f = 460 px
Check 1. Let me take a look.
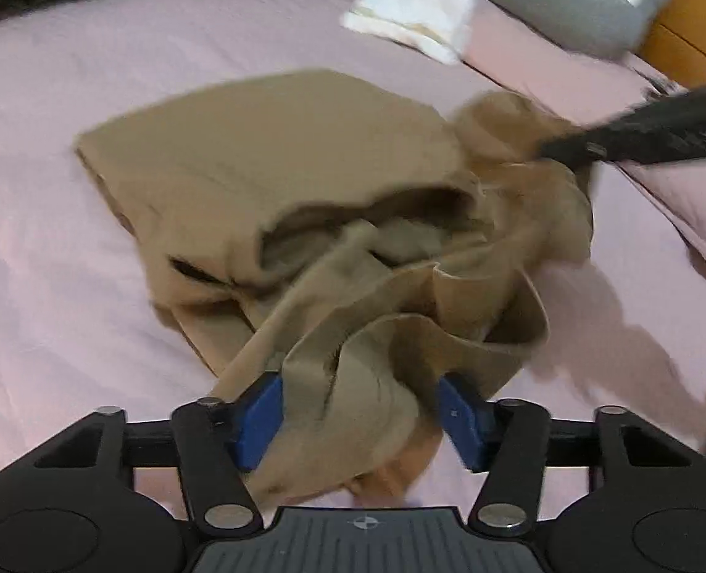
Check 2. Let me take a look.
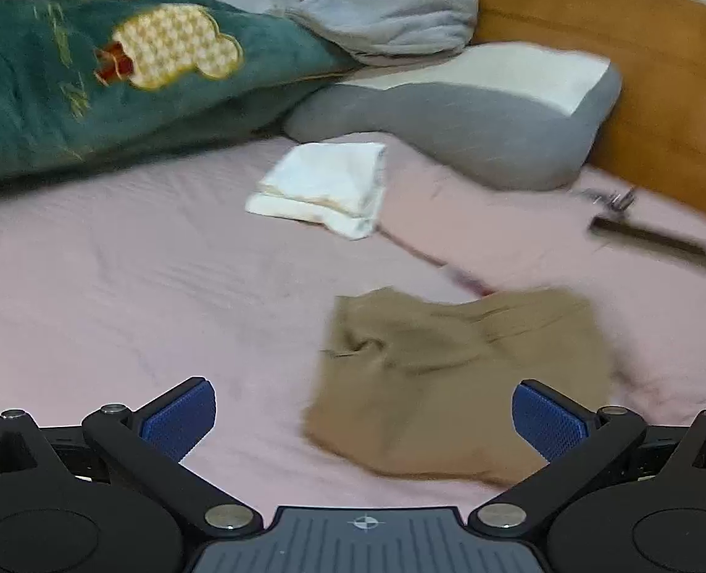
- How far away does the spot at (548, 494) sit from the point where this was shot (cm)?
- 6.5 cm.
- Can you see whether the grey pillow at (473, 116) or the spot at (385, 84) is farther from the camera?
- The spot at (385, 84).
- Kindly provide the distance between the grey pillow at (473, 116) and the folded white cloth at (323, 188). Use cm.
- 23.4 cm.
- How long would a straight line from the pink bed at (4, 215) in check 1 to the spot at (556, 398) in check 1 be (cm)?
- 32.8 cm.
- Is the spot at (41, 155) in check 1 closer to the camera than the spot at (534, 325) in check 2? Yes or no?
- Yes.
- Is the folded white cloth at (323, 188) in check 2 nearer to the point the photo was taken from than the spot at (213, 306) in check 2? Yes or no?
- No.
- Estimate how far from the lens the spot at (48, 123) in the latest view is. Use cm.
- 52.8 cm.
